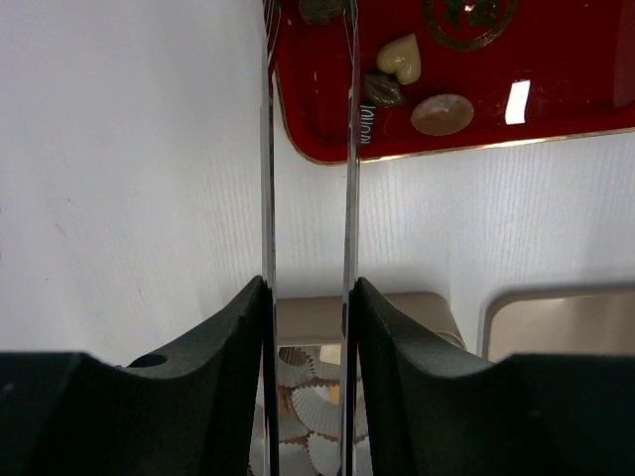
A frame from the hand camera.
Scanning this image left to right, as in English, would you reach the red tray @ (571, 47) after or before the centre?
=> after
Where would the red tray @ (571, 47) land, top or bottom, once the image is given a quarter-turn counterclockwise?
=> top
